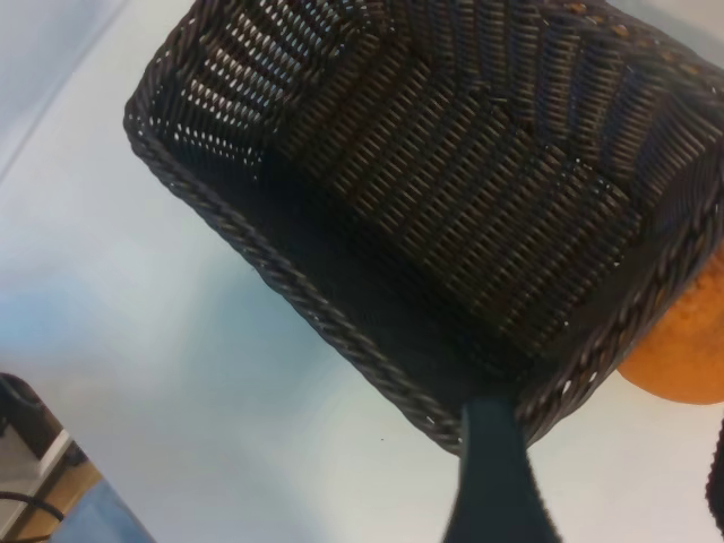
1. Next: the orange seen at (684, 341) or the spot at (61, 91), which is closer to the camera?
the orange seen at (684, 341)
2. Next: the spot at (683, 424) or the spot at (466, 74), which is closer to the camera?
the spot at (683, 424)
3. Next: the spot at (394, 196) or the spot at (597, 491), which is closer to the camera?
the spot at (597, 491)
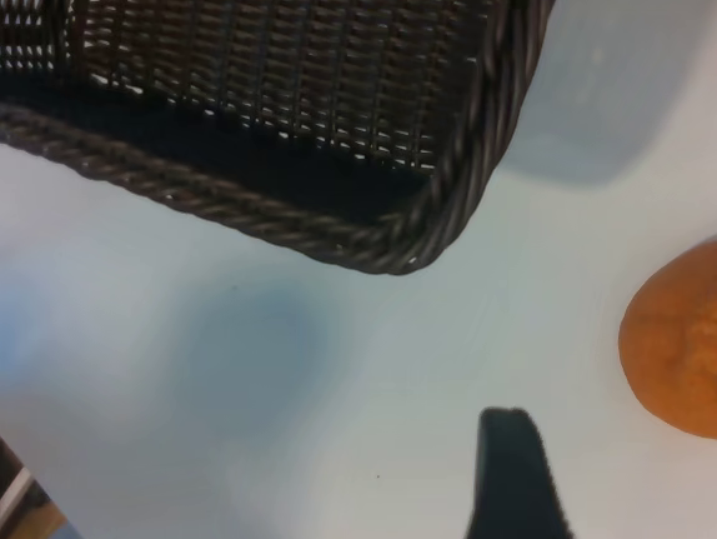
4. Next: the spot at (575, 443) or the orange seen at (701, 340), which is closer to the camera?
the orange seen at (701, 340)
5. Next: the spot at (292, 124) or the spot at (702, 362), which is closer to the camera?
the spot at (702, 362)
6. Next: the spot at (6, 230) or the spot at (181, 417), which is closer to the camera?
the spot at (181, 417)
